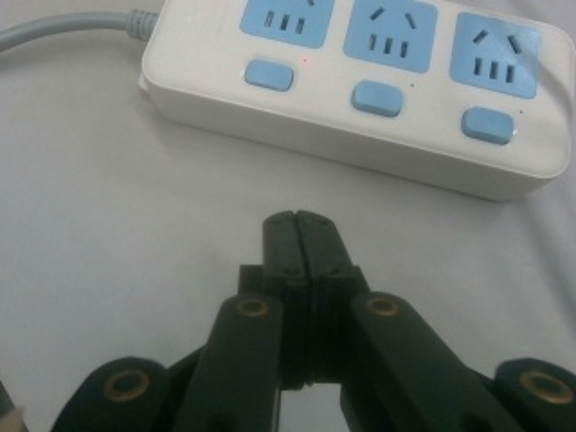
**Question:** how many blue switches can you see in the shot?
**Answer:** There are three blue switches.

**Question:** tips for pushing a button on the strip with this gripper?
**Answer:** Keep jaws closed, press gently, avoid the socket holes.

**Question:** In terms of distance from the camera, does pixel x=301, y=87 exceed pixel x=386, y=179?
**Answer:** Nope

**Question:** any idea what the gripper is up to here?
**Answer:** It looks like it's lining up with closed jaws to work on the power strip, maybe to press a button.

